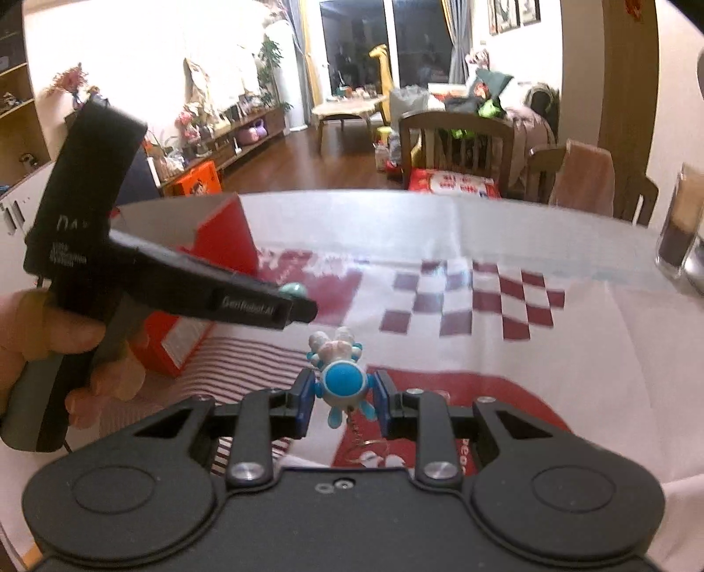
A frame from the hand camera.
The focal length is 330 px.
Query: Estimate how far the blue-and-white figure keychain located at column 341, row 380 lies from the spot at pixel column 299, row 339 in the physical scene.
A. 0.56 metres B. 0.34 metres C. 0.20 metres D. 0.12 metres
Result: C.
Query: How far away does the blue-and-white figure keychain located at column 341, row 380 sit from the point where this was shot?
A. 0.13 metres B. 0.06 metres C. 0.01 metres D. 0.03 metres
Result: A.
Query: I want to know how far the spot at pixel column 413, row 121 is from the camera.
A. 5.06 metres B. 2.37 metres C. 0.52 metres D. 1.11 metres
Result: D.
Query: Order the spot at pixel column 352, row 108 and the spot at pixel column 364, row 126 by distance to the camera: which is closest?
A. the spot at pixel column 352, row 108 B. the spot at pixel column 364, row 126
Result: A.
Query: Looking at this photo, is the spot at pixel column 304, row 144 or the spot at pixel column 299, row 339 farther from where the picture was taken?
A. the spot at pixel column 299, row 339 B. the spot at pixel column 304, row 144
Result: B.
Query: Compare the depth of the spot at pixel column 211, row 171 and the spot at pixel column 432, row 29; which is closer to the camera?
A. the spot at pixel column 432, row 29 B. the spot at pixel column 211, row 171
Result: B.
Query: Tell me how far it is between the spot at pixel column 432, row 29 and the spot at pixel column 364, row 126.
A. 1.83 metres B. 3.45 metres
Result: A.
